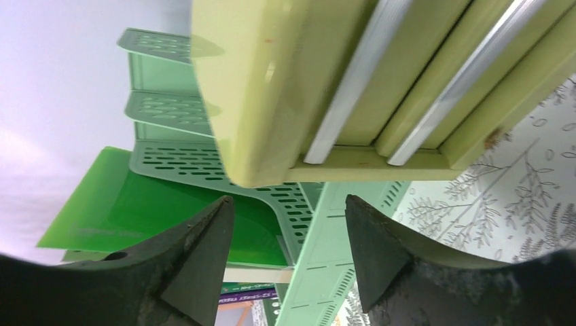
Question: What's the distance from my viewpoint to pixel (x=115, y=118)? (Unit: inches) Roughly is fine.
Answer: approximately 20 inches

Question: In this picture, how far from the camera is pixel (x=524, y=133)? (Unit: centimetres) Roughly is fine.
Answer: approximately 19 centimetres

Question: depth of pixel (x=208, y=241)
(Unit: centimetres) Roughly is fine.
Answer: approximately 11 centimetres

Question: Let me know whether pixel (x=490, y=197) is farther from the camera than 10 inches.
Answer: no

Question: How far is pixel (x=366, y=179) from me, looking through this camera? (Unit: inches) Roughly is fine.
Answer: approximately 8 inches

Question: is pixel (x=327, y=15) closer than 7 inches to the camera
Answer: yes

